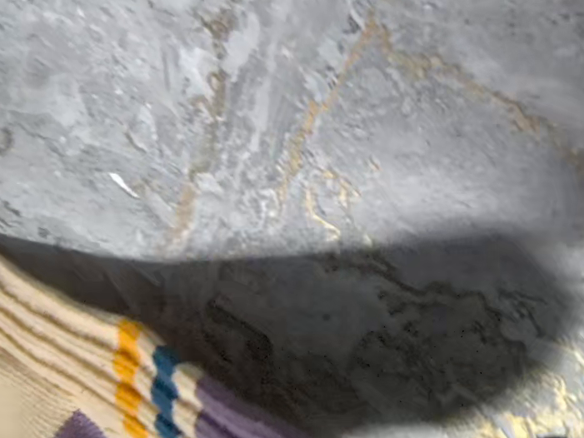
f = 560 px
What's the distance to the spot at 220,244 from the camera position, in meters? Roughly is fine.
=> Around 0.18 m
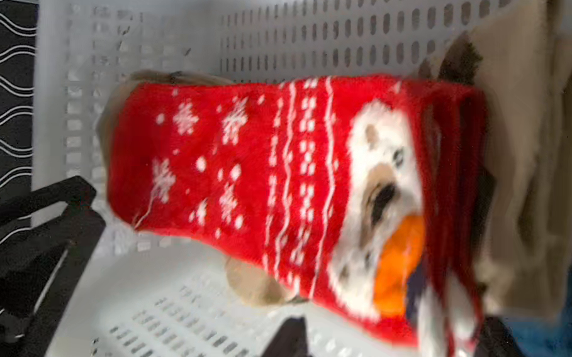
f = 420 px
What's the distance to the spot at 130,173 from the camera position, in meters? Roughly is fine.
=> Around 0.28 m
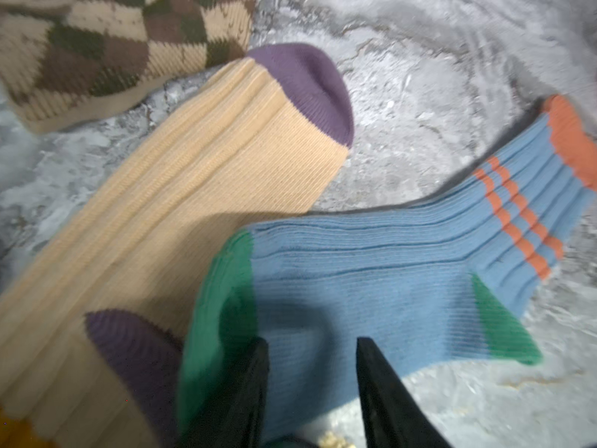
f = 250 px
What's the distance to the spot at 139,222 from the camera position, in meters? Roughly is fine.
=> Around 0.11 m
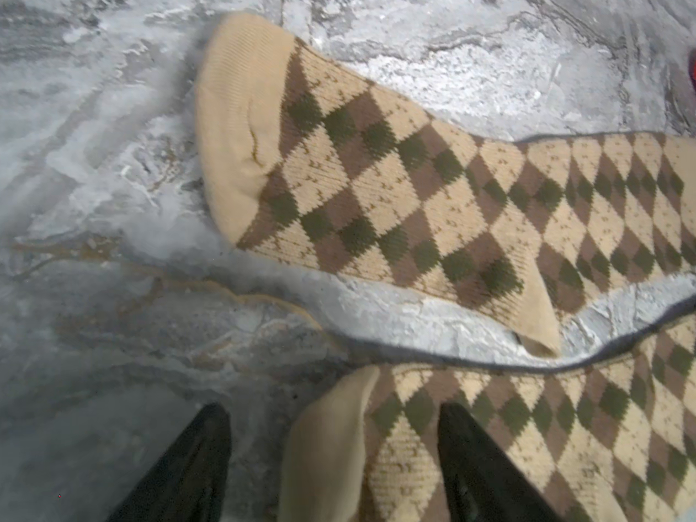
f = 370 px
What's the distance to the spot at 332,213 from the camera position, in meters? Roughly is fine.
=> Around 0.14 m
